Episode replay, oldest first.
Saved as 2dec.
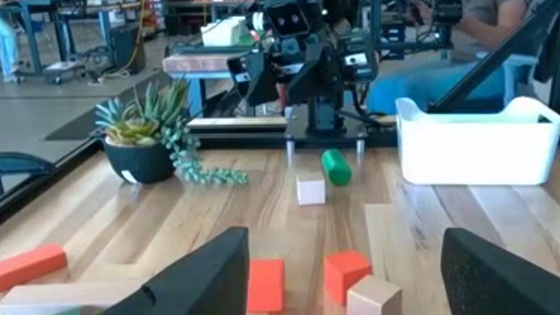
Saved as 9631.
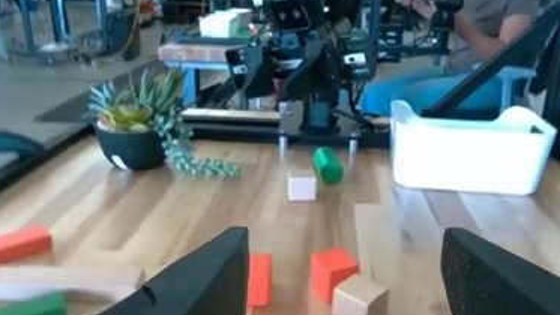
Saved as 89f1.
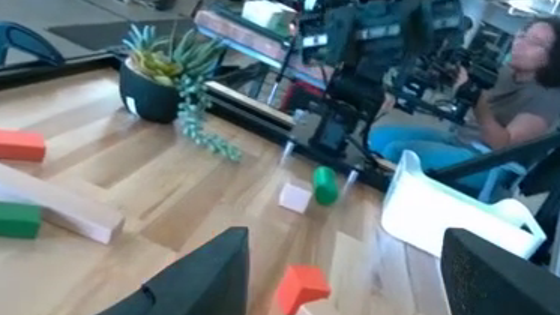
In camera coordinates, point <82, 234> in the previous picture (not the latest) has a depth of 49.5 centimeters.
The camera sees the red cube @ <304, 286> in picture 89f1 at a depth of 38.5 centimeters.
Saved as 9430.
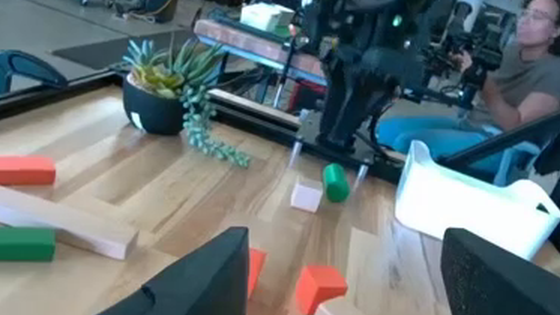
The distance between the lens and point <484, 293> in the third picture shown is 8.5 centimeters.
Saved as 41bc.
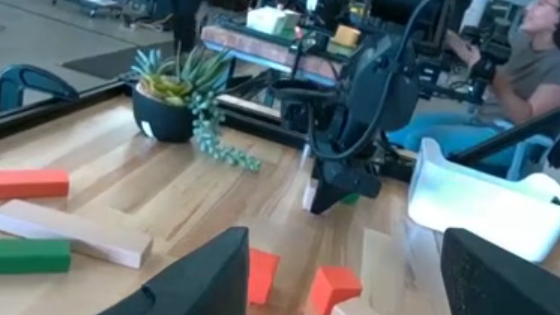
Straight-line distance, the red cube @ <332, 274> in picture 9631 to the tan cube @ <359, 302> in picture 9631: 4.0 centimeters.
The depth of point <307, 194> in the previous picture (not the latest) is 57.7 centimeters.
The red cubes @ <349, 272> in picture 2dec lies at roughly 38.3 centimeters from the camera.
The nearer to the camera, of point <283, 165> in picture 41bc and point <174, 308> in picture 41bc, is point <174, 308> in picture 41bc.
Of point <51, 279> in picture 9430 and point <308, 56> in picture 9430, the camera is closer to point <51, 279> in picture 9430.
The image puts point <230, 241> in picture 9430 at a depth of 9.5 centimeters.
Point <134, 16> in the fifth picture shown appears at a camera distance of 503.1 centimeters.
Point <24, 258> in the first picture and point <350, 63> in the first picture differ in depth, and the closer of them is point <24, 258> in the first picture.
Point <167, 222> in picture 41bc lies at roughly 47.2 centimeters from the camera.
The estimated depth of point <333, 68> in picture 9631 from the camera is 54.2 centimeters.
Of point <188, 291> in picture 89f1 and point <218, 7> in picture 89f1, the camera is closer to point <188, 291> in picture 89f1.
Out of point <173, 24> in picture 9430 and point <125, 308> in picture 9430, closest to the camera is point <125, 308> in picture 9430.
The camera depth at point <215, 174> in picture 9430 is 59.6 centimeters.
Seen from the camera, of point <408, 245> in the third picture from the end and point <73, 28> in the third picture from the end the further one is point <73, 28> in the third picture from the end.
